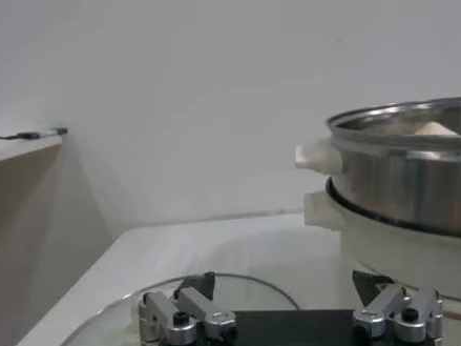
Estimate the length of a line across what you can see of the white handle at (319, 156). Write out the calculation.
True size ≈ 4.8 cm
Edges: (295, 156), (341, 156)
Size in the image = 341 − 295 = 46 px
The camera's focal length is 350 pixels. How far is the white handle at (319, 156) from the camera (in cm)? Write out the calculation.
Distance from the camera = focal length × true size ÷ size in the image = 350 × 4.8 ÷ 46 = 36.5 cm
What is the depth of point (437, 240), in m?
0.26
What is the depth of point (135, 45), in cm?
63.4
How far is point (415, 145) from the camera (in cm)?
24.8
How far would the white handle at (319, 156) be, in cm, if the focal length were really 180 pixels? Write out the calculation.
Distance from the camera = focal length × true size ÷ size in the image = 180 × 4.8 ÷ 46 = 18.8 cm
